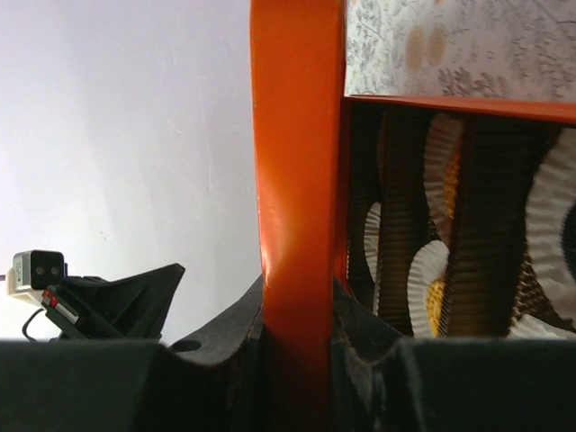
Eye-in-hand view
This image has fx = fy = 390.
<question>Point column 118, row 102 or point column 466, row 315: which one is nearer the camera?</question>
<answer>point column 466, row 315</answer>
<question>From where the camera is, is point column 436, row 187 the more distant one compared to point column 97, row 55?</question>
<answer>nope</answer>
<question>What's the camera's distance to point column 548, row 248?</question>
<answer>17.0 cm</answer>
<question>Give me the range from the camera to point column 436, row 24.</question>
<answer>29.1 cm</answer>
